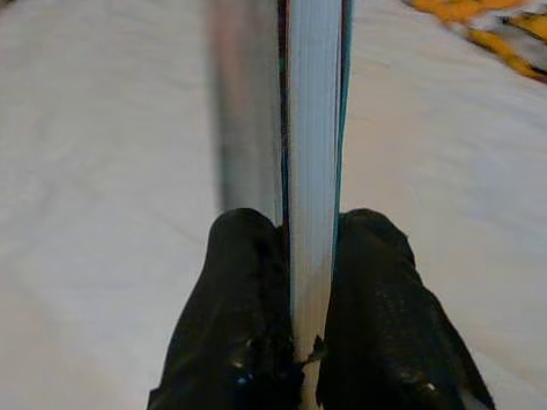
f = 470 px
Looking through the camera, the surface at [524, 198] is about 36.4 centimetres away.
From where the picture was taken, the surface at [82, 92] is about 58.0 centimetres away.
The camera is separated from the surface at [305, 107] by 6.7 centimetres.
As the crow flies, the surface at [82, 92] to the surface at [68, 5] is 41.9 centimetres.
The picture puts the surface at [68, 5] at a depth of 88.3 centimetres.
The picture puts the surface at [301, 180] at a depth of 7.0 centimetres.
The direct distance between the surface at [45, 1] and the surface at [524, 198] works out to 94.8 centimetres.
